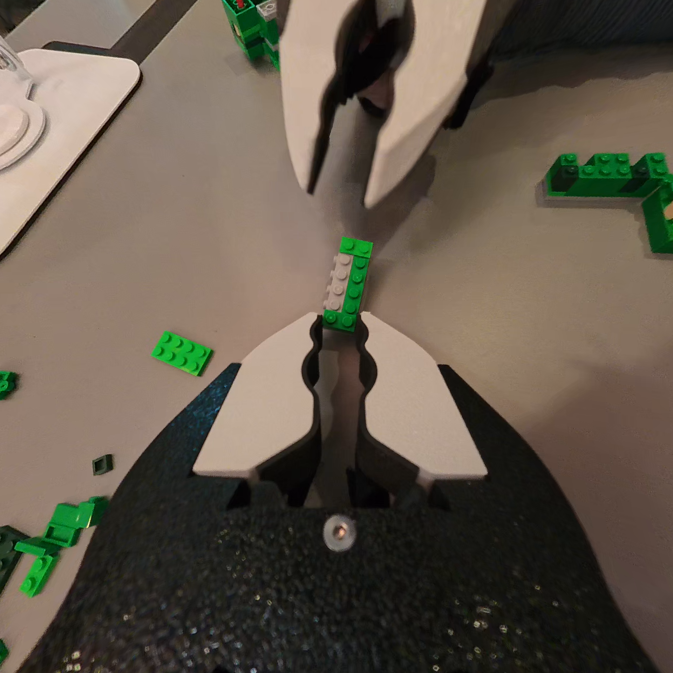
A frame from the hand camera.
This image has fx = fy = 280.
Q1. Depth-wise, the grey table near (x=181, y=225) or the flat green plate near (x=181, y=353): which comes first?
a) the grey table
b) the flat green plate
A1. b)

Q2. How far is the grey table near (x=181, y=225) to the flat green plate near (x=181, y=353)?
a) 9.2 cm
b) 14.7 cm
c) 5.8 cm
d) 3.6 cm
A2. a)

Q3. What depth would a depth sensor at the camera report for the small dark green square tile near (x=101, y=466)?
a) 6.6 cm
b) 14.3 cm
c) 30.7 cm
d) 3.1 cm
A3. b)

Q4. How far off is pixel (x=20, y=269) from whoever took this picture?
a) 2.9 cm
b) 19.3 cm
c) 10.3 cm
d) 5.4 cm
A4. b)

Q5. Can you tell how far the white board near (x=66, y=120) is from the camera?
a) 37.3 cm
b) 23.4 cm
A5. b)

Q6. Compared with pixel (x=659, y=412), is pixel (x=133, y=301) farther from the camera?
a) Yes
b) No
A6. a)

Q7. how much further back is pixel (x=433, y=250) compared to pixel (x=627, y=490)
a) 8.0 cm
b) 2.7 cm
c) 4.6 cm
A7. c)

